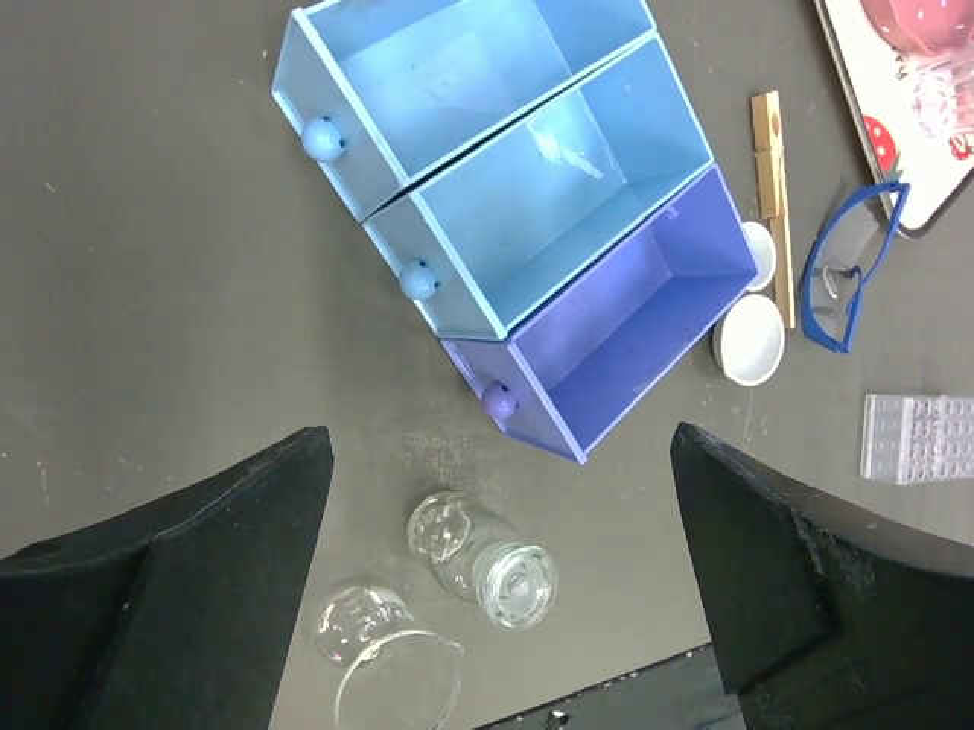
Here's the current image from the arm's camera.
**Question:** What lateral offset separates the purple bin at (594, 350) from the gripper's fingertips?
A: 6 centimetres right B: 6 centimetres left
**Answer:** A

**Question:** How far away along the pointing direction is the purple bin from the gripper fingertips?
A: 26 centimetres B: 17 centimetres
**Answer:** B

